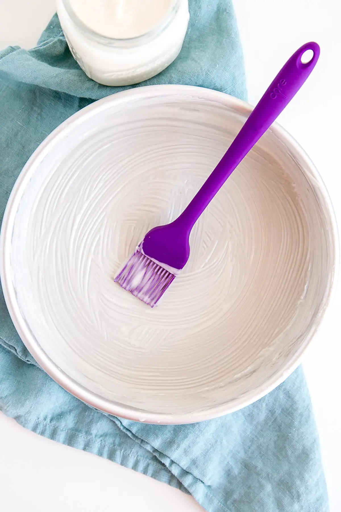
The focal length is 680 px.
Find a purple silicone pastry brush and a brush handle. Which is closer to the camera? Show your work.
Purple silicone pastry brush: pixel (176, 235), depth ≈ 49.2 cm
Brush handle: pixel (252, 130), depth ≈ 43.3 cm
Comparison: 43.3 < 49.2
Closer to the camera: brush handle
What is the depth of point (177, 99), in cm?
48.1
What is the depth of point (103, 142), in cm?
50.8
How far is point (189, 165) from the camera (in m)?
0.519
